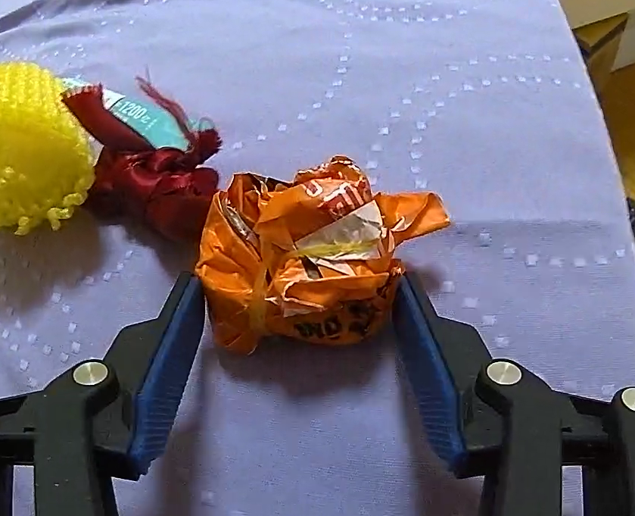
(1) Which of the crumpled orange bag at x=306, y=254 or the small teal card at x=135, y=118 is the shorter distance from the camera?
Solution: The crumpled orange bag
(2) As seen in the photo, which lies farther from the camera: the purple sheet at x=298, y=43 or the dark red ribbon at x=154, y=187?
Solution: The purple sheet
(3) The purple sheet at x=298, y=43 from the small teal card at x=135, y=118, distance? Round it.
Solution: 9 cm
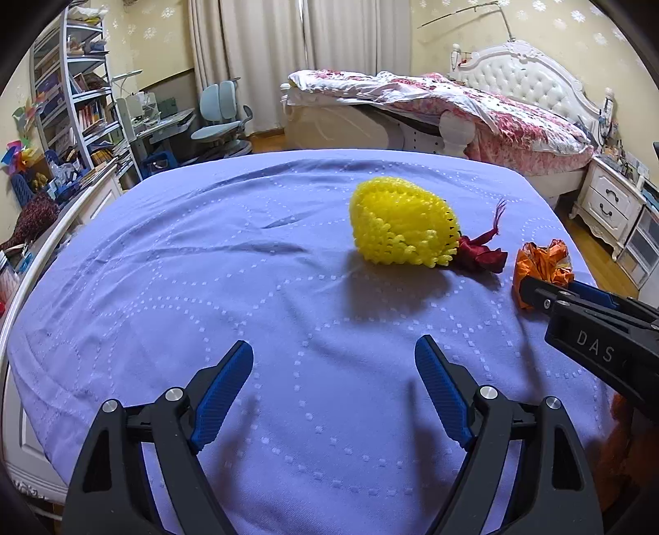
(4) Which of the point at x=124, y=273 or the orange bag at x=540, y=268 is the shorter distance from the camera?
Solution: The orange bag at x=540, y=268
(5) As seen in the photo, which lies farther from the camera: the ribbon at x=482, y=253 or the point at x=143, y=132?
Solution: The point at x=143, y=132
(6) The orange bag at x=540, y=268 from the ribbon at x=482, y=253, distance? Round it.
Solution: 5 cm
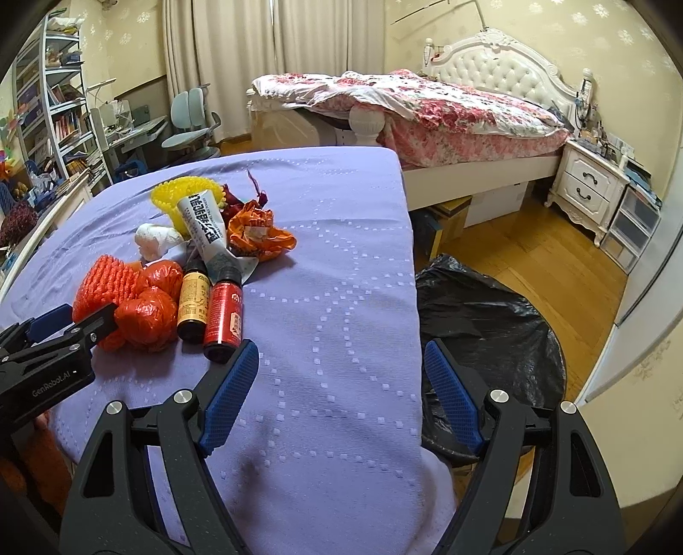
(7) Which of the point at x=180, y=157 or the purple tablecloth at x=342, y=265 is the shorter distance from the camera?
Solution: The purple tablecloth at x=342, y=265
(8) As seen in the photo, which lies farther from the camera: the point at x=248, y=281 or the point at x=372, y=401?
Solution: The point at x=248, y=281
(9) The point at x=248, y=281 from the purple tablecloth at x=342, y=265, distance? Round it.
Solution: 8 cm
